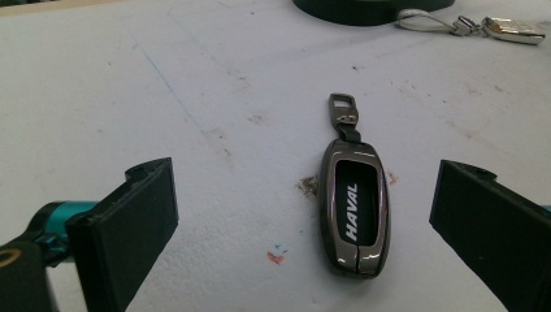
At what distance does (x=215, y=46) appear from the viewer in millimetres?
294

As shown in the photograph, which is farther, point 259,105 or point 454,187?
point 259,105

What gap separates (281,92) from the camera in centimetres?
25.0

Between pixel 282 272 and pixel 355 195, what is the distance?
6.3 cm

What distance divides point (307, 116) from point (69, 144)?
0.572 feet

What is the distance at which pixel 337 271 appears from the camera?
15.1 cm

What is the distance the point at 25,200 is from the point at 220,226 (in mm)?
114

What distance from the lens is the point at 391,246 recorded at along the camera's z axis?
163mm

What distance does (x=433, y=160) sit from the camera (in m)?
0.211

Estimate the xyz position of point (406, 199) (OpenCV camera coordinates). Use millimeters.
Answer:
(86, 29, 186)

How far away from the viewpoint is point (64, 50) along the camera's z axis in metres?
0.267

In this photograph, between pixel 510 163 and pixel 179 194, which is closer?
pixel 179 194

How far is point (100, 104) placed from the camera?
0.221 m

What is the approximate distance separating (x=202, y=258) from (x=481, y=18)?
506 mm

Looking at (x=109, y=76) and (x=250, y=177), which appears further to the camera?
(x=109, y=76)

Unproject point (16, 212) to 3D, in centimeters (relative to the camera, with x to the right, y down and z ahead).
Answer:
(-14.6, 3.2, 15.7)

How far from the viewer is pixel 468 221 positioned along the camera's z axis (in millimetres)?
80
